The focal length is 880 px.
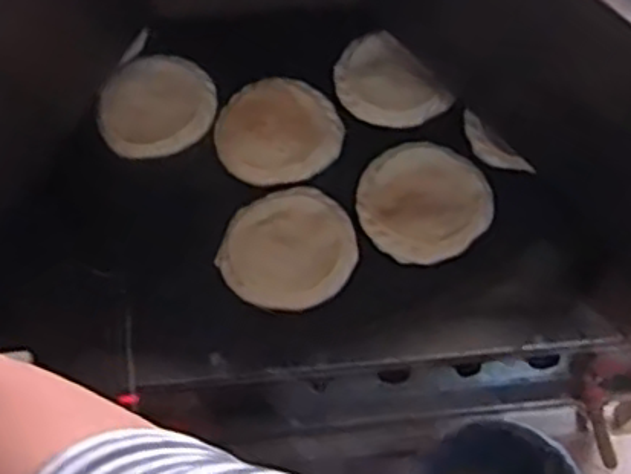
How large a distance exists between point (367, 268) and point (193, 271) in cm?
19.7

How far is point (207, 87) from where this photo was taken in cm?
101.6

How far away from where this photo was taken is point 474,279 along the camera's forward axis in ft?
3.021

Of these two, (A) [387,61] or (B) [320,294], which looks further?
(A) [387,61]

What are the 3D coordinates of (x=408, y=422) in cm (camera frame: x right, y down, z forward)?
(13.9, 27.6, 130.7)

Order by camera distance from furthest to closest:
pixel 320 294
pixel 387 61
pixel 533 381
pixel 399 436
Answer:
pixel 399 436 > pixel 533 381 > pixel 387 61 > pixel 320 294

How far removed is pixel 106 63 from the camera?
952mm

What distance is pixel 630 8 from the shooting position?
0.624m

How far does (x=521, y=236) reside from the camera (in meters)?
0.949

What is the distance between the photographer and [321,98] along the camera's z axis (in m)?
0.996

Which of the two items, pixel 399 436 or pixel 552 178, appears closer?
pixel 552 178

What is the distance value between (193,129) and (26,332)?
28.5 cm

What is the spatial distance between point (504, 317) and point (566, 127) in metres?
0.218

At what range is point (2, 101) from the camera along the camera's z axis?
2.769 ft

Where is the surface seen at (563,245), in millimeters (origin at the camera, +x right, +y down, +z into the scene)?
(256, 9, 906)

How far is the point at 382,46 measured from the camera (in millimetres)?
1004

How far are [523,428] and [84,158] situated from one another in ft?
2.498

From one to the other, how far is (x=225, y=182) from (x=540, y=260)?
0.349 m

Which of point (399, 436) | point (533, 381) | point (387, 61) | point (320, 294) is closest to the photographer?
point (320, 294)

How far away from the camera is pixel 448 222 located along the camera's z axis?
2.985 feet

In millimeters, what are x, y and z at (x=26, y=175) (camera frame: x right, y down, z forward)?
(-304, -65, 933)

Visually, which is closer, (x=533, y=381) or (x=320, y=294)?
(x=320, y=294)

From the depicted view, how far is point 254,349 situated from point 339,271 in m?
0.130
